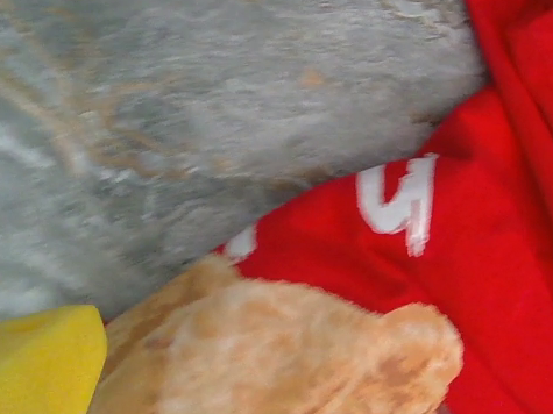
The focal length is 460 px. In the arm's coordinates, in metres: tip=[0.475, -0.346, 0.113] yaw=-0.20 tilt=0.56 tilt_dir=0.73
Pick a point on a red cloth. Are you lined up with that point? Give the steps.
Red cloth: pixel (540, 208)
Going straight down, the gripper lands at: (269, 269)
Offset right in the image ≈ 0.124 m
Offset up in the image ≈ 0.012 m
Image right, in the arm's axes = (cos(yaw), sin(yaw)) = (cos(-0.20), sin(-0.20)) = (0.980, -0.199)
Image up, in the arm's axes = (-sin(yaw), cos(yaw)) = (0.199, 0.980)
Move = offset right · image right + offset up · image up = 0.124 · (0.980, -0.199) + 0.012 · (0.199, 0.980) = (0.124, -0.013) m
New position = tip + move = (0.475, -0.346) + (0.124, -0.013) = (0.599, -0.359) m
Distance to move = √(0.124² + (-0.013)²) = 0.125 m
Lined up (within 0.02 m)? 0.125 ≥ 0.02, so no
